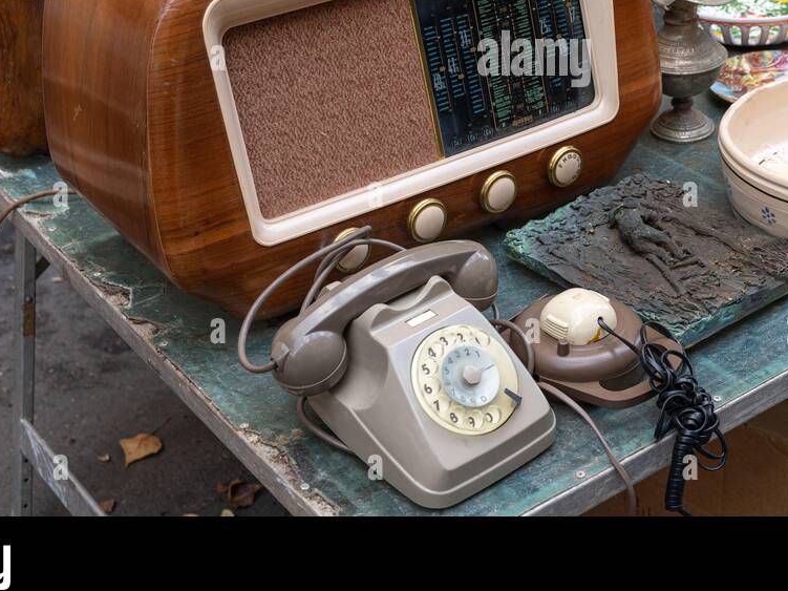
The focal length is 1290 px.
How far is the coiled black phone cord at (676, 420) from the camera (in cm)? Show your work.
Edges: (605, 322), (673, 513)
Actual span across the view ~ 17.2 cm
Span in the image = sqrt((673 - 605)**2 + (513 - 322)**2) = 203 px
Depth = focal length * actual span / span in the image = 1290 * 17.2 / 203 = 109.3 cm
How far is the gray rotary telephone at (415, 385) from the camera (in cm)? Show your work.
Edges: (327, 245), (480, 493)
Actual span across the view ~ 23.6 cm
Span in the image = sqrt((480 - 327)**2 + (493 - 245)**2) = 291 px
Depth = focal length * actual span / span in the image = 1290 * 23.6 / 291 = 104.6 cm
